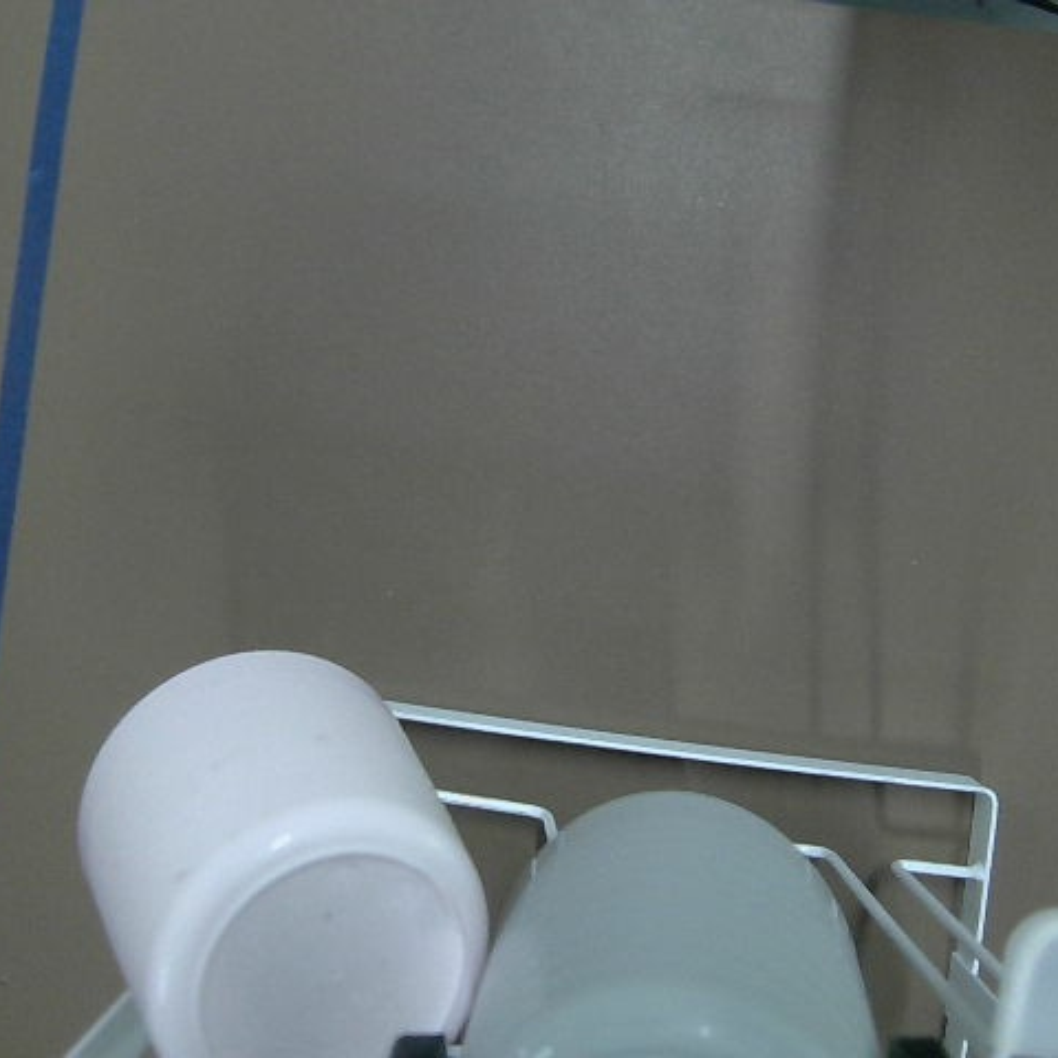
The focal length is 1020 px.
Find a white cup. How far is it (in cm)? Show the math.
Pixel: (283, 880)
Endpoints: (107, 929), (443, 808)
Size in pixels = √((443 − 107)² + (929 − 808)²) = 357 px
Real size ≈ 6.1 cm
Distance = focal length × real size ÷ size in pixels = 1020 × 6.1 ÷ 357 = 17.4 cm
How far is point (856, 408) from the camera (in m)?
0.325
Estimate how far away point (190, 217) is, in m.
0.325
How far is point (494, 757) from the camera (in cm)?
32.1
